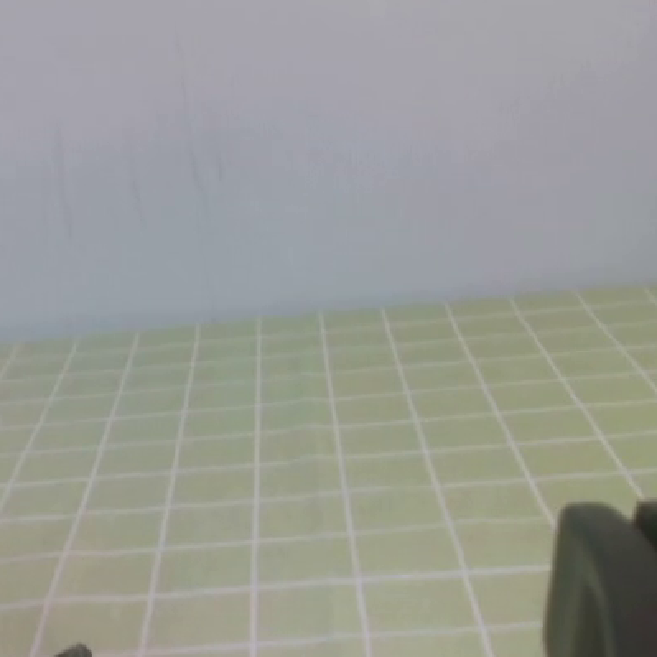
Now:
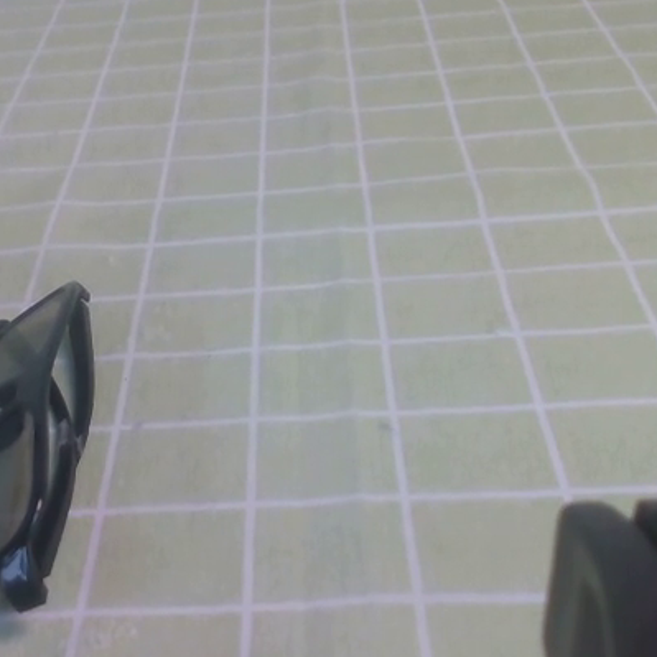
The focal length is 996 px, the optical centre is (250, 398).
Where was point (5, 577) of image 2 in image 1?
out of view
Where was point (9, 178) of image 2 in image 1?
[19, 527]
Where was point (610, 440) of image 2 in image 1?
out of view
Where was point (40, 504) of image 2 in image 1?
out of view
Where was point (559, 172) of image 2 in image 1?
[530, 522]
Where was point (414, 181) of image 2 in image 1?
[397, 531]
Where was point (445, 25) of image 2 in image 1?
[419, 375]
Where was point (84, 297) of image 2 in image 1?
out of view
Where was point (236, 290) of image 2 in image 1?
[232, 646]
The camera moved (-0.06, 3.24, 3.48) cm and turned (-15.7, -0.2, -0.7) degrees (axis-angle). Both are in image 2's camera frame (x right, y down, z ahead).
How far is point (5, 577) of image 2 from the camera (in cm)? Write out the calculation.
Same point in image 1: out of view, so can't triangulate
Depth by eye ≈ 29.3 cm
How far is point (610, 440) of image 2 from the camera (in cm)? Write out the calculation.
Same point in image 1: out of view, so can't triangulate
Depth by eye ≈ 34.2 cm
